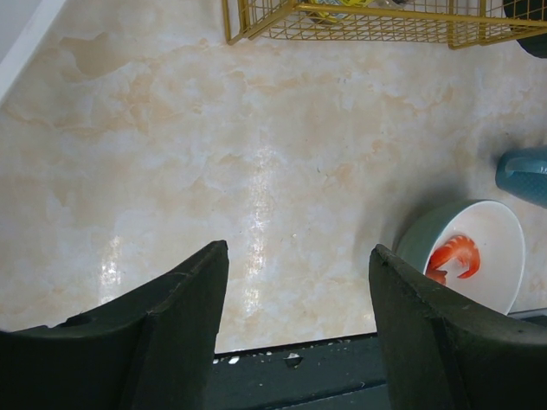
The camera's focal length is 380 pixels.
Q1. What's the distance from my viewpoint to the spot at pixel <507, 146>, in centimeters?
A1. The camera is 46.1 cm from the spot at pixel <507, 146>.

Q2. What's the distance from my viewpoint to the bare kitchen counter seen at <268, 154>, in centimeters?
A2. The camera is 33.6 cm from the bare kitchen counter seen at <268, 154>.

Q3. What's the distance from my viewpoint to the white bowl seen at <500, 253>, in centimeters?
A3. The camera is 41.0 cm from the white bowl seen at <500, 253>.

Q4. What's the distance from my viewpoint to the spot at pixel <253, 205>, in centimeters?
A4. The camera is 33.8 cm from the spot at pixel <253, 205>.

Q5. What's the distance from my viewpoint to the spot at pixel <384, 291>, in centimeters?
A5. The camera is 12.0 cm from the spot at pixel <384, 291>.

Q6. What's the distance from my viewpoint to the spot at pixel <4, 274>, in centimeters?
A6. The camera is 27.3 cm from the spot at pixel <4, 274>.

